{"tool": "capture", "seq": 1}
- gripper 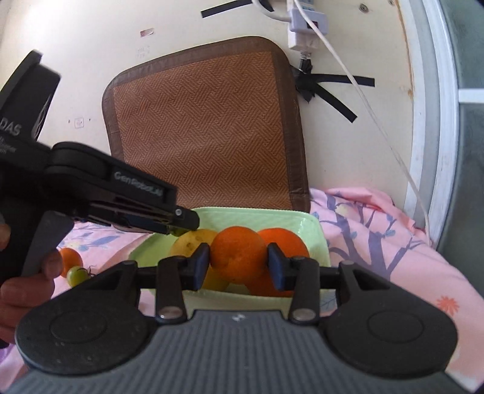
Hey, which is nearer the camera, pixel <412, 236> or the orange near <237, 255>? the orange near <237, 255>
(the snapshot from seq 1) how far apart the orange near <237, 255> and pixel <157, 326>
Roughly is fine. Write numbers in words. three inches
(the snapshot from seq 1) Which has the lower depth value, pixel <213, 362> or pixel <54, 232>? pixel <213, 362>
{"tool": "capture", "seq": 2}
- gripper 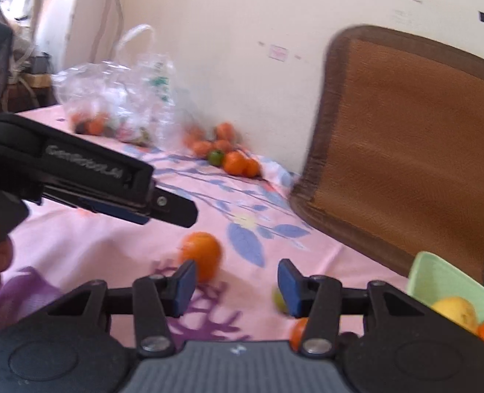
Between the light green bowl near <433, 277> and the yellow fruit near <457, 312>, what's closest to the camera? the yellow fruit
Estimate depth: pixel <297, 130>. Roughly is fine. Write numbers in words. eighteen inches
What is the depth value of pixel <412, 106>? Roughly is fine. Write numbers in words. thirteen inches
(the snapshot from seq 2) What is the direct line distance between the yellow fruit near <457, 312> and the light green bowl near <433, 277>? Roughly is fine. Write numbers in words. five inches
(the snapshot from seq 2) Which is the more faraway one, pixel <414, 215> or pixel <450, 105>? pixel <414, 215>
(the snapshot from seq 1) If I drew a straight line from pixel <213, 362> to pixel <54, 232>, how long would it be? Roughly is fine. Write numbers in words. five inches
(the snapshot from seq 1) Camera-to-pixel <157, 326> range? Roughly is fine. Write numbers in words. two inches
